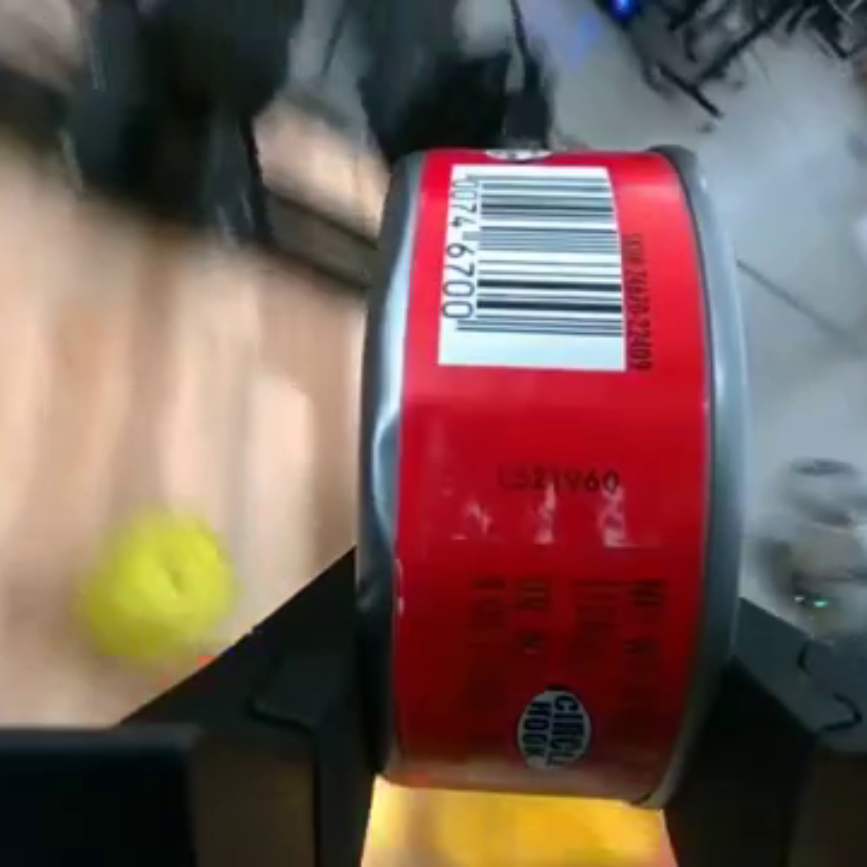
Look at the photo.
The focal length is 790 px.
How much does the can measure along its longest side? Measure in inches. Leave out the unit.
2.7
Would the can make it through a 0.7 in-wide passage? Reply YES or NO.
NO
What distance separates the can from the camera? Measure in inches. Leave out the unit.
2.7
